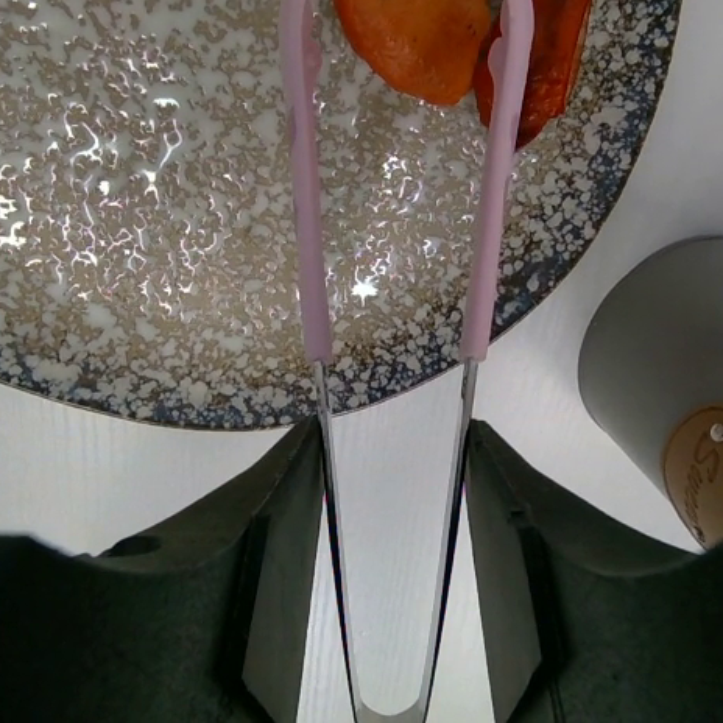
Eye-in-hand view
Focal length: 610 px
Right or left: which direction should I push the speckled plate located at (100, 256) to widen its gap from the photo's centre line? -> left
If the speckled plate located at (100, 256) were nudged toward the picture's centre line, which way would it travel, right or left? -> right
